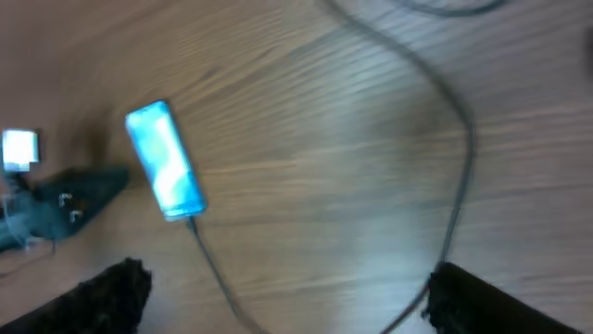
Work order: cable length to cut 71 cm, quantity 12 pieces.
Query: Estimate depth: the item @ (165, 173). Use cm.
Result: 41.6
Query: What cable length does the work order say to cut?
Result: The work order says to cut the cable to 71 cm.
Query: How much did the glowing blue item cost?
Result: The photo can't show what it cost.
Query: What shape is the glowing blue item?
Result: A long rectangle
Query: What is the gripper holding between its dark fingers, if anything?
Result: Nothing that can be seen
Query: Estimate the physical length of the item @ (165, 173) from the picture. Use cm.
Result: 15.9
